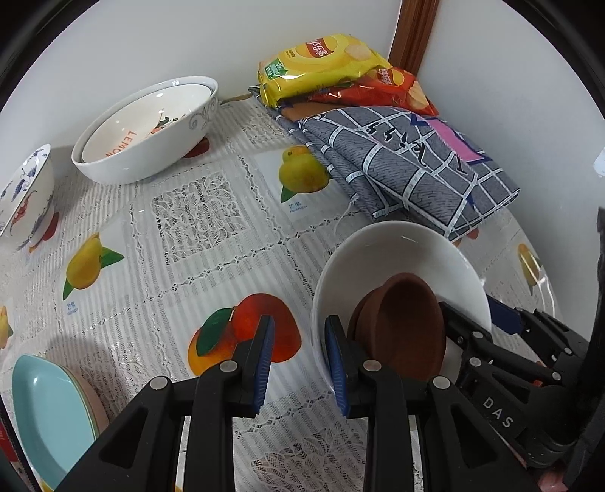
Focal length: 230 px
Input: Which is closer: the point at (251, 255), the point at (314, 64)? Reply in plain English.
Output: Of the two, the point at (251, 255) and the point at (314, 64), the one nearest the camera is the point at (251, 255).
Input: How distant is the point at (209, 352) from the point at (251, 255) in millimetres? Reply in plain English.
Output: The distance from the point at (251, 255) to the point at (209, 352) is 81 millimeters.
Input: Find the real distance, not the image one, between the point at (401, 253) and the point at (485, 236). I need it in millimetres. Reply in plain English.
Output: Measured in 3D, the distance from the point at (401, 253) to the point at (485, 236) is 179 millimeters.
Input: Depth estimate for the point at (270, 355), please. I need it in millimetres. Reply in plain English.
Output: Measured from the camera, the point at (270, 355) is 99 millimeters away.
Input: What's the as-the-crow-flies distance from the point at (314, 64) to the point at (270, 355) in millimetres? Reply in plain English.
Output: The point at (314, 64) and the point at (270, 355) sit about 330 millimeters from each other.
Input: Is the point at (485, 236) further back in the scene than the point at (401, 253)? Write 1 for yes and 0 for no.
Output: 1
